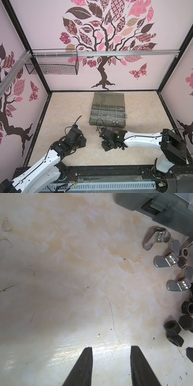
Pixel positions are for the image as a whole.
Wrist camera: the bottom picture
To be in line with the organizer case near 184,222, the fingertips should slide 11.3 cm right.
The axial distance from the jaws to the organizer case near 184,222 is 14.8 cm.
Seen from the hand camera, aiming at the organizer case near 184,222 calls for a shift up.
